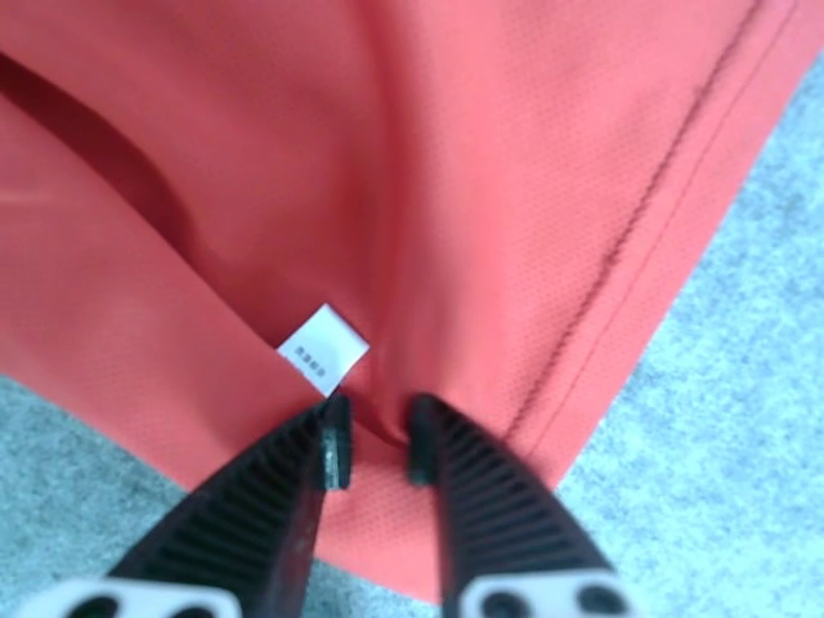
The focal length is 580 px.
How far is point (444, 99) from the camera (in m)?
0.11
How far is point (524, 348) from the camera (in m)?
0.13
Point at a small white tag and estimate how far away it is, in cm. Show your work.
Position in the image: (325, 348)
Endpoints: (301, 326), (347, 372)
Span in pixels = √((347 − 301)² + (372 − 326)²) = 65 px
Physical span ≈ 1.4 cm
Distance = focal length × physical span ÷ span in pixels = 580 × 1.4 ÷ 65 = 12.5 cm
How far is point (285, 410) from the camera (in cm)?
12.2
